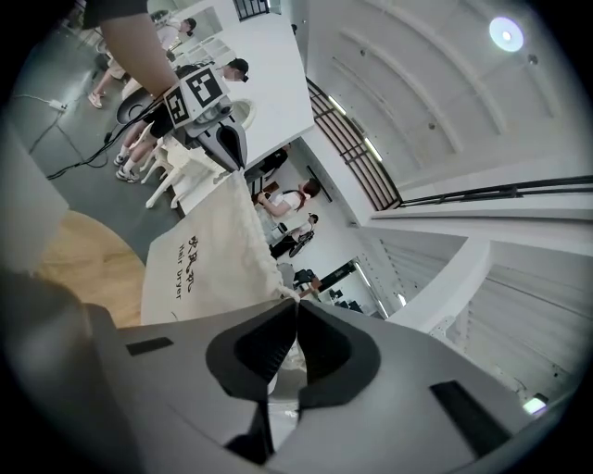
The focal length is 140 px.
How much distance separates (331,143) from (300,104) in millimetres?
1703

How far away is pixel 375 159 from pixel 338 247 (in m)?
2.64

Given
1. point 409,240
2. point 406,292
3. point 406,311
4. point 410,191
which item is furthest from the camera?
point 410,191

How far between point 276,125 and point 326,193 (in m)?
2.42

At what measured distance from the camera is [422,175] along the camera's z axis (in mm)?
3295

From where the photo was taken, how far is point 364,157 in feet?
9.64

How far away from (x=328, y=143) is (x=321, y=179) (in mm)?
1096

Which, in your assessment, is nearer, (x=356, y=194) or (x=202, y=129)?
(x=202, y=129)

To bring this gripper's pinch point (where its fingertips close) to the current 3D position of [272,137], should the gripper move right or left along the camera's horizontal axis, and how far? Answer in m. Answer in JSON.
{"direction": "left", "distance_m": 0.298}

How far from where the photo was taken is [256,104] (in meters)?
1.37

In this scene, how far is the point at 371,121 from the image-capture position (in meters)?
4.33

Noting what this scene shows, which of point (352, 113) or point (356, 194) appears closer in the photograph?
point (356, 194)

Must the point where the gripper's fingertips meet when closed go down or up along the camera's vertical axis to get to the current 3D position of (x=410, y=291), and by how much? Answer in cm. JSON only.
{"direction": "down", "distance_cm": 135.6}

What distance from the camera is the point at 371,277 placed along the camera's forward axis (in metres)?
4.99

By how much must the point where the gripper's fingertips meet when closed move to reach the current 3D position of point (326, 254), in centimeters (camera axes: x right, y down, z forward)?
(84.5, 63.6, 410.6)

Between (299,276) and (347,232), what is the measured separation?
6.358 ft

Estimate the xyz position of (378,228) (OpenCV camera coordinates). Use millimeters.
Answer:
(1408, -60, 2306)

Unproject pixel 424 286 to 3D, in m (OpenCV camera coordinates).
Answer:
(2.382, 1.045, 2.040)

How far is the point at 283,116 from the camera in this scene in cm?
140.3

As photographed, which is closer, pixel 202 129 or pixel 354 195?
pixel 202 129

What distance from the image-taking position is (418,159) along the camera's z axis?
3638mm

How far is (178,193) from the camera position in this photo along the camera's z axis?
143.9 cm

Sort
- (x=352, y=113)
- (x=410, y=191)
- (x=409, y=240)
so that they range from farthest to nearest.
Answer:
(x=352, y=113) → (x=410, y=191) → (x=409, y=240)

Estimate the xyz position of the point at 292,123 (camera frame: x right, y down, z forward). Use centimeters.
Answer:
(-8.1, -127.7, 142.2)

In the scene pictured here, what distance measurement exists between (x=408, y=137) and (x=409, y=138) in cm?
4.9

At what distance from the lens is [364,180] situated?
2978mm

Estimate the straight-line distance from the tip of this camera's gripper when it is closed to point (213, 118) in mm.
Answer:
294
